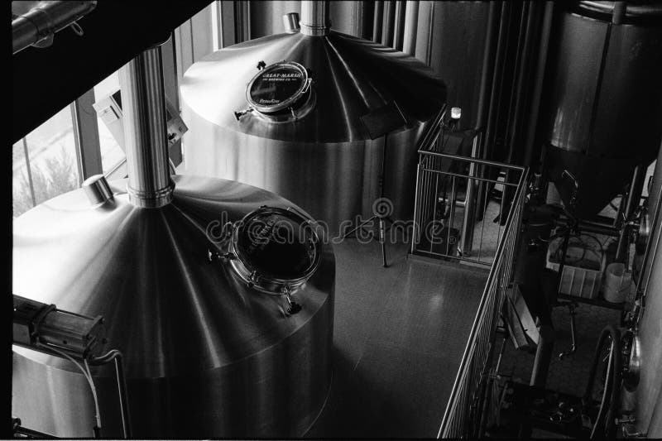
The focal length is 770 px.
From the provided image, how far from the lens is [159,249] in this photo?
3.99 m

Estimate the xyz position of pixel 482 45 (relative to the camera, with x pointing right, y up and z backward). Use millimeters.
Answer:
(1774, 2051, -9055)

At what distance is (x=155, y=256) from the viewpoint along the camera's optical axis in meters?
3.96

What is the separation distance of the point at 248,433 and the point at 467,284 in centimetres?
260

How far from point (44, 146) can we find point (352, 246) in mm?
2849

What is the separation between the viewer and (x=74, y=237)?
4078 mm

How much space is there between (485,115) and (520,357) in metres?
3.06

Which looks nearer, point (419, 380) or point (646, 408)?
point (646, 408)

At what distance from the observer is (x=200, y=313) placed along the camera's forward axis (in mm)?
3842

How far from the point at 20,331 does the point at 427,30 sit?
7347 mm

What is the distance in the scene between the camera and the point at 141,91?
3869 mm

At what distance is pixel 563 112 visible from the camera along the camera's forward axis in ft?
28.7

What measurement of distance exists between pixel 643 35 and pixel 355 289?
14.2 feet

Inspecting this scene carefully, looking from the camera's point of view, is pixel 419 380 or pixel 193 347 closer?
pixel 193 347

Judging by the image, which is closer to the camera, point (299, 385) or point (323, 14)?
point (299, 385)

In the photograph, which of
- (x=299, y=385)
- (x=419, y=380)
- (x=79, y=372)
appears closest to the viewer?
(x=79, y=372)

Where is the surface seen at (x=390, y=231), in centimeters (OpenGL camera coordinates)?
(52, -9, -664)

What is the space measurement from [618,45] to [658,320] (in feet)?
15.4

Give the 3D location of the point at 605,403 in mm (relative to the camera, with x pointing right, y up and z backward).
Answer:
(1628, -1085, -4574)

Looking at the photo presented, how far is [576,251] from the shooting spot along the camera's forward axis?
866 centimetres

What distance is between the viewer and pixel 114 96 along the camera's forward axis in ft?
13.3

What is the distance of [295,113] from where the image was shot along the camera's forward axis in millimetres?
6105

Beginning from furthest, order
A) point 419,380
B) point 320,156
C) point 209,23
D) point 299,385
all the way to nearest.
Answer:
point 209,23 > point 320,156 > point 419,380 > point 299,385
